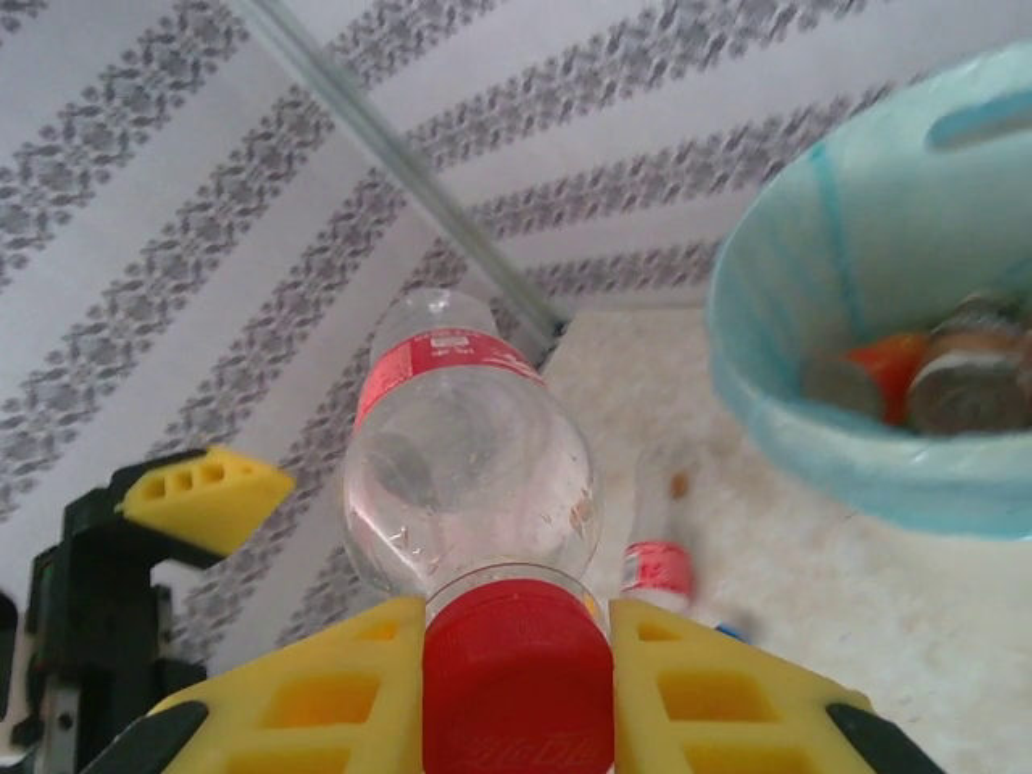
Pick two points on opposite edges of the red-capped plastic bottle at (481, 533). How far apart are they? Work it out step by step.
True span ≈ 4.9 cm
Edge pixels: (347, 545), (598, 524)
Span in pixels = sqrt((598 - 347)^2 + (545 - 524)^2) = 252 px
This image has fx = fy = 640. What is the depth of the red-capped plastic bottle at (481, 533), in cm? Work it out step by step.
Distance from the camera = focal length * true span / span in pixels = 640 * 4.9 / 252 = 12.4 cm
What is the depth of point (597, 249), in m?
0.86
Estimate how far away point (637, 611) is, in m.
0.09
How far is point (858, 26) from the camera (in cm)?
47.0
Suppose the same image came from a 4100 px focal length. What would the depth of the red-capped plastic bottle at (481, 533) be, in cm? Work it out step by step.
Distance from the camera = focal length * true span / span in pixels = 4100 * 4.9 / 252 = 79.7 cm
